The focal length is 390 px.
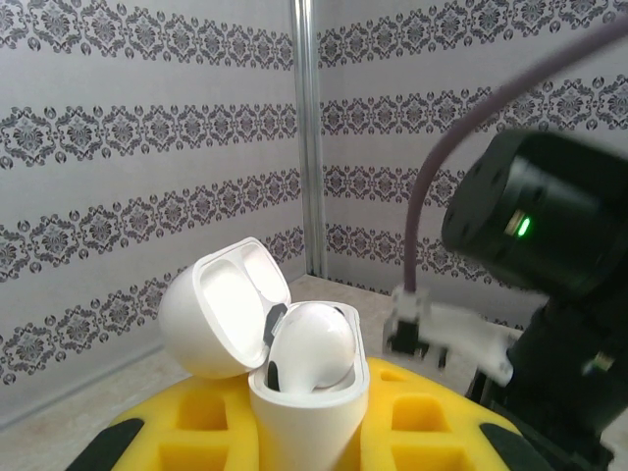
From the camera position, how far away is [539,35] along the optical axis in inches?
21.57

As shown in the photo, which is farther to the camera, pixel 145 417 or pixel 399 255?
pixel 399 255

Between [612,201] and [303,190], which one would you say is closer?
[612,201]

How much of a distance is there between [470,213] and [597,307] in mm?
74

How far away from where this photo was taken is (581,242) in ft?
0.52

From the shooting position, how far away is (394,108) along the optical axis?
0.72 meters

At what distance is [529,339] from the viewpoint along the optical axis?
0.684 feet

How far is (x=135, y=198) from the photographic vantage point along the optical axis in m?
0.59

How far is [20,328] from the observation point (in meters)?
0.49

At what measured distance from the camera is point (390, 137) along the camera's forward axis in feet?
2.42

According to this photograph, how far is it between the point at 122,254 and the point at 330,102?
502 millimetres

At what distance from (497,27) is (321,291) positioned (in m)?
0.54

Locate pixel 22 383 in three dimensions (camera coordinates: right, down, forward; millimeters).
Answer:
(-374, 189, 500)

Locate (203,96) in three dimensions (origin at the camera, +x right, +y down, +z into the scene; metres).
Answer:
(-0.175, -0.240, 0.650)

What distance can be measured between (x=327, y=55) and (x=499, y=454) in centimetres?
82.6

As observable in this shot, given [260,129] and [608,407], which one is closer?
[608,407]

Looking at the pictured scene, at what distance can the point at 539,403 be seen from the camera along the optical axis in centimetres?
19.9
